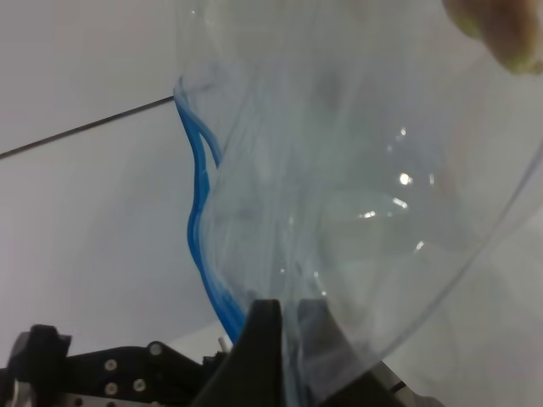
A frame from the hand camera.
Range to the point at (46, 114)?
64.7 cm

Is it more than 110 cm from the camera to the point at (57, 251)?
no

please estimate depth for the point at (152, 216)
75.3 cm

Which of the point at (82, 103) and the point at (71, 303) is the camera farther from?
the point at (71, 303)

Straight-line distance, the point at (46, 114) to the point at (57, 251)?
20.6 cm

